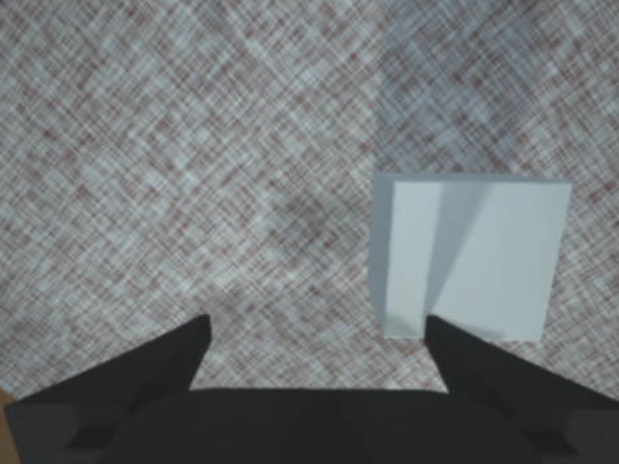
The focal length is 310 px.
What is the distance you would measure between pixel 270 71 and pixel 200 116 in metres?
0.047

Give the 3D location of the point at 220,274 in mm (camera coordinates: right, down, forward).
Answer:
(-59, 27, 203)

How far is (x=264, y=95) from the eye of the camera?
175mm

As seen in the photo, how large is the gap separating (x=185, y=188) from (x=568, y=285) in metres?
0.246

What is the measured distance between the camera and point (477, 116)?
0.566 feet

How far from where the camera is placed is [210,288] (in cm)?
20.6

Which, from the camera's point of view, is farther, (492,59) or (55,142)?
(55,142)

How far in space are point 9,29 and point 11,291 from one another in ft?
0.535

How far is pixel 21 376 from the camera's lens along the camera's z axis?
0.754ft

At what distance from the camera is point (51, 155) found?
0.189 meters

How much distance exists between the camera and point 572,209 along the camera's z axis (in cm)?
18.3

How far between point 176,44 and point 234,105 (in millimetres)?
44

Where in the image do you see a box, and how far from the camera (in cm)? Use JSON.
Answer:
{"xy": [464, 251], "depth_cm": 13.2}

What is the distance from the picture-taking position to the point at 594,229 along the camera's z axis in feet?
0.607

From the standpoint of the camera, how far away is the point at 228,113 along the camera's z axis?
0.178 m

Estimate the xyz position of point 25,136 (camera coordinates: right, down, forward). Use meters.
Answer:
(-0.172, -0.058, 0.186)
